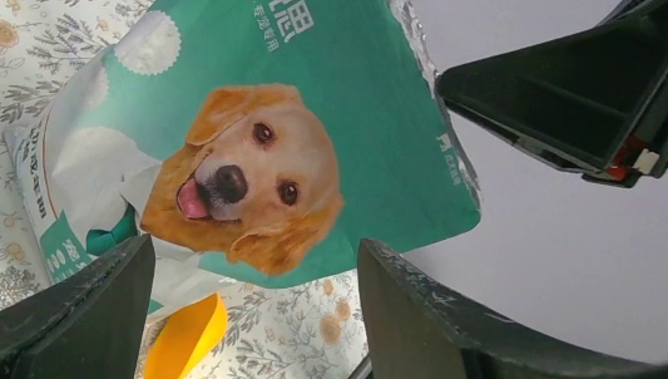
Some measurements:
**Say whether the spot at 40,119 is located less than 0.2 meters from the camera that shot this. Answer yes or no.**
no

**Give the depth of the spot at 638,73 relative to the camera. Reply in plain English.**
The spot at 638,73 appears at a camera distance of 0.249 meters.

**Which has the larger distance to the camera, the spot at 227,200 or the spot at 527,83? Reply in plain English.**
Comparing how far the spot at 227,200 and the spot at 527,83 are from the camera, the farther is the spot at 227,200.

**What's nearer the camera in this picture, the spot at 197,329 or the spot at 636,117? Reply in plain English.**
Measured from the camera, the closer of the spot at 197,329 and the spot at 636,117 is the spot at 636,117.

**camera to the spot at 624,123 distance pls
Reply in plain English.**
The camera is separated from the spot at 624,123 by 0.250 meters.

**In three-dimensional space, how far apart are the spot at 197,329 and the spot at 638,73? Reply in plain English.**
The distance separating the spot at 197,329 and the spot at 638,73 is roughly 0.397 meters.

